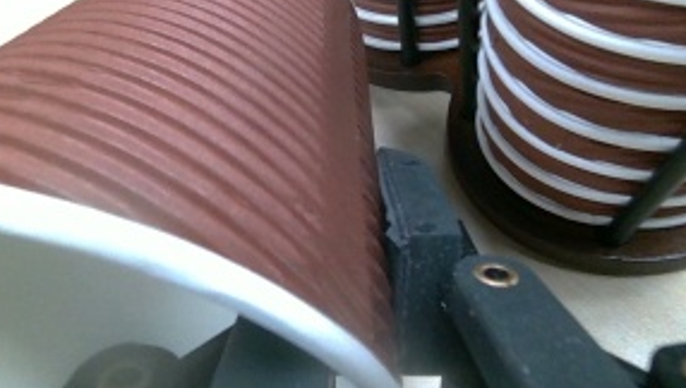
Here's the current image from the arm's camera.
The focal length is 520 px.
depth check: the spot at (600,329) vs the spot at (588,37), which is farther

The spot at (600,329)

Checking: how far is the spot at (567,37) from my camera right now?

12 centimetres

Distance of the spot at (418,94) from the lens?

22 centimetres

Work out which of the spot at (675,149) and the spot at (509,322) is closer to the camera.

The spot at (509,322)

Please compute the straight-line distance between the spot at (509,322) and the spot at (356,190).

3 centimetres

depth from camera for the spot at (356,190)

8 centimetres

